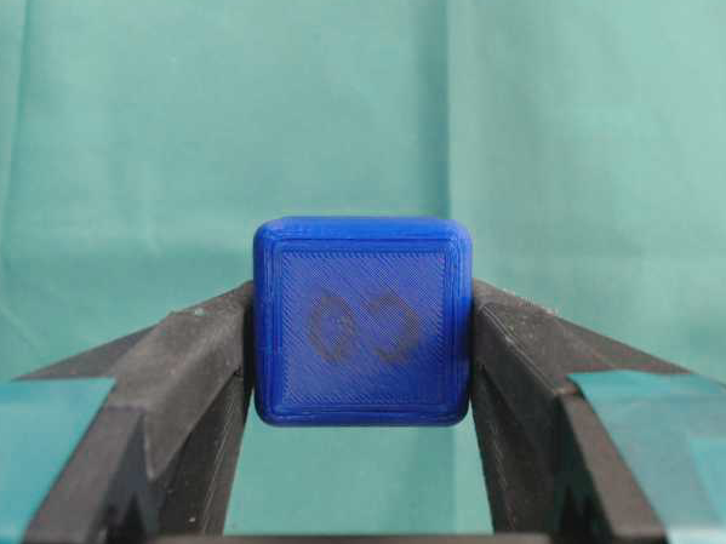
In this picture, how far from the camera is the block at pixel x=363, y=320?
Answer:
The depth is 14.6 centimetres.
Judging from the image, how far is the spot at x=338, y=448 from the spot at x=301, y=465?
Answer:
My estimate is 2.2 centimetres.
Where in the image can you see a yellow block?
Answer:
I'd need a view that shows the yellow block, and this one doesn't.
